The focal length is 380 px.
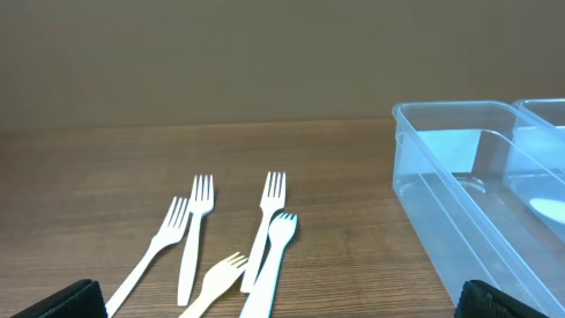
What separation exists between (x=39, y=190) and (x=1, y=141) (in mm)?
195

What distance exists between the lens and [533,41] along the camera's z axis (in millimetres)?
575

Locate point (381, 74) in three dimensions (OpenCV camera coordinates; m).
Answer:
(0.157, -0.133, 0.594)

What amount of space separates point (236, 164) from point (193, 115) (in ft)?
0.528

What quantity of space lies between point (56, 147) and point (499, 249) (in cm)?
58.5

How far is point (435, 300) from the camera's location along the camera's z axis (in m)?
0.302

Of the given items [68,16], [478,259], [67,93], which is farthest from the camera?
[67,93]

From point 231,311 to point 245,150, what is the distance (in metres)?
0.273

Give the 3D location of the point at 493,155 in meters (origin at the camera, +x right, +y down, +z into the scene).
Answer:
(0.244, -0.004, 0.429)

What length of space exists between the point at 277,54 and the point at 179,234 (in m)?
0.318

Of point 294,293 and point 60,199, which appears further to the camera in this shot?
point 60,199

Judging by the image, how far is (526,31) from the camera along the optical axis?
0.568 meters

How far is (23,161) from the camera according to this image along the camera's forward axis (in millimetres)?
528

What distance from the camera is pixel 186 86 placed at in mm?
590

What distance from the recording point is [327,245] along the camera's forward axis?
1.187 ft

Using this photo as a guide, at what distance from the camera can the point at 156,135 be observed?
58.9 centimetres

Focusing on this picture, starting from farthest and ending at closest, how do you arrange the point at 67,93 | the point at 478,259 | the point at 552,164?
the point at 67,93 → the point at 552,164 → the point at 478,259

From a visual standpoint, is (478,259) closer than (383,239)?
Yes

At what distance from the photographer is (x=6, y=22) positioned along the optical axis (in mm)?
534

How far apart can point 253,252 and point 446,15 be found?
449 mm

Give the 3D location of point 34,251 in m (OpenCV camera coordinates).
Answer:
(-0.244, 0.091, 0.366)

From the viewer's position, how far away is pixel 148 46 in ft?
1.832

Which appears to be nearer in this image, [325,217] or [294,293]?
[294,293]
